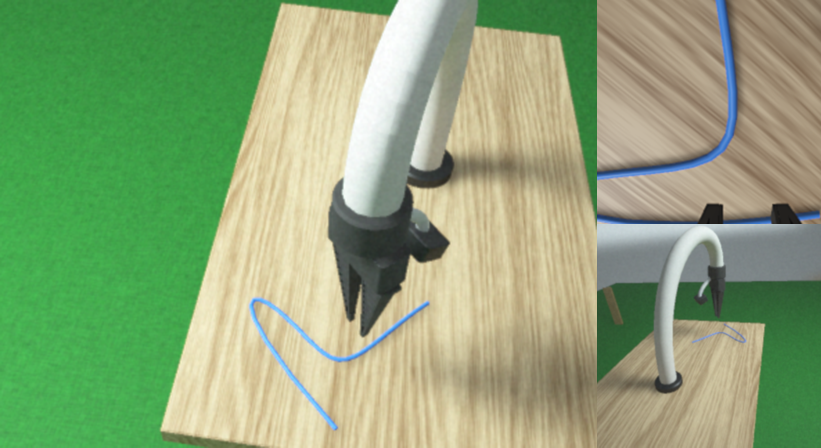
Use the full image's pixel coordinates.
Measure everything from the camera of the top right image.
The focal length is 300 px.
| camera depth of pixel (x=749, y=198) | 19.8 cm |
| pixel (x=629, y=100) camera distance | 17.9 cm |
| camera-to-pixel (x=776, y=34) distance | 16.4 cm |
| distance camera to pixel (x=686, y=85) | 17.5 cm |
| distance from pixel (x=629, y=100) to pixel (x=776, y=34) | 9.4 cm |
